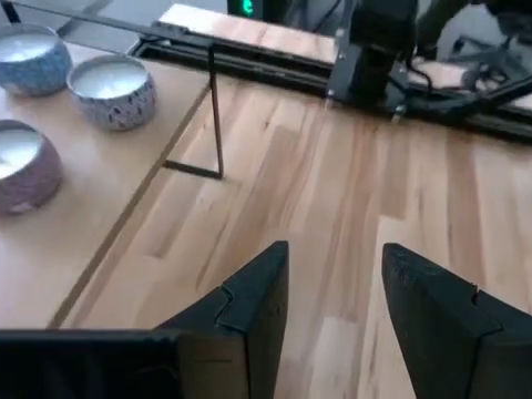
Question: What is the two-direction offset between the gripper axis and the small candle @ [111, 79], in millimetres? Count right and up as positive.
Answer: [-161, 51]

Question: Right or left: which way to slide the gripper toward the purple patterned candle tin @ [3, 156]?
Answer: left

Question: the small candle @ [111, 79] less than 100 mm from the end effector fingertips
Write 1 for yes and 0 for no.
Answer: 0

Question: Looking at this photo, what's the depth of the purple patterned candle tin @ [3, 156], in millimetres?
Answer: 226

